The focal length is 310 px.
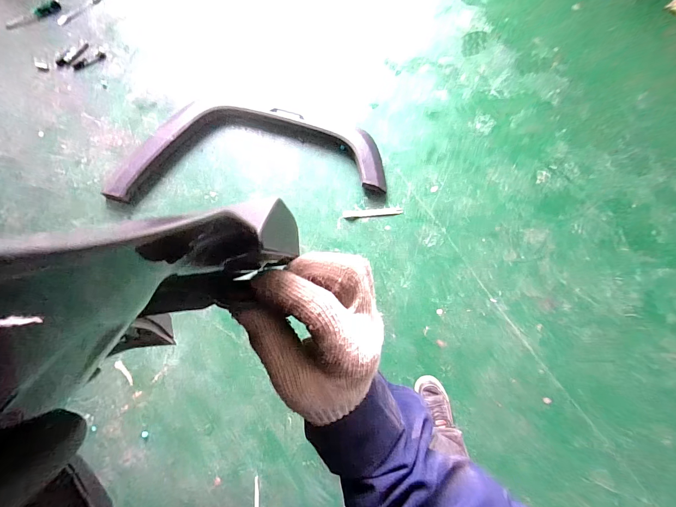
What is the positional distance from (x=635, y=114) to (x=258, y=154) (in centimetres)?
147.5

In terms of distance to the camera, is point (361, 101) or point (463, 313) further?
point (361, 101)

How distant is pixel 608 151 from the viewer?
117.6 centimetres

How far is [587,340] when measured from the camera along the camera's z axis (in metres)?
1.113

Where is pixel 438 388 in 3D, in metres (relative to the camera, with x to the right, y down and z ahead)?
(0.341, 0.462, 1.065)

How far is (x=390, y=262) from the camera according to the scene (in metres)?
1.200

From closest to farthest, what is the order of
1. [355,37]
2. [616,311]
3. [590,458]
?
1. [590,458]
2. [616,311]
3. [355,37]

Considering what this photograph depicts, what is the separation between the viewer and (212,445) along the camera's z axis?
1.104 metres

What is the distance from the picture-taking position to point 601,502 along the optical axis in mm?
995

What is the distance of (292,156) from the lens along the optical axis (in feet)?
4.171

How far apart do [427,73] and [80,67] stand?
1465 millimetres

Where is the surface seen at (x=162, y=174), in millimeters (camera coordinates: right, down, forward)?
(-697, -314, 1238)

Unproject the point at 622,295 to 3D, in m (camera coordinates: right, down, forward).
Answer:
(1.009, 0.148, 1.106)

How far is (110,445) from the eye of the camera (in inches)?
43.08

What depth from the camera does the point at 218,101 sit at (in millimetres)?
1308

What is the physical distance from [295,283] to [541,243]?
1.255 m

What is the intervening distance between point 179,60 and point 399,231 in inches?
47.62

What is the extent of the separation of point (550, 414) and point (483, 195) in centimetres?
81.0

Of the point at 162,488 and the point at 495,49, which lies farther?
the point at 495,49

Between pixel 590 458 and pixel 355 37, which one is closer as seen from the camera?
pixel 590 458

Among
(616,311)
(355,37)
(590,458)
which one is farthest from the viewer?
(355,37)

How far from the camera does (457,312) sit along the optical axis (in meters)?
1.156

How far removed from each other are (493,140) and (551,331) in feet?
2.462
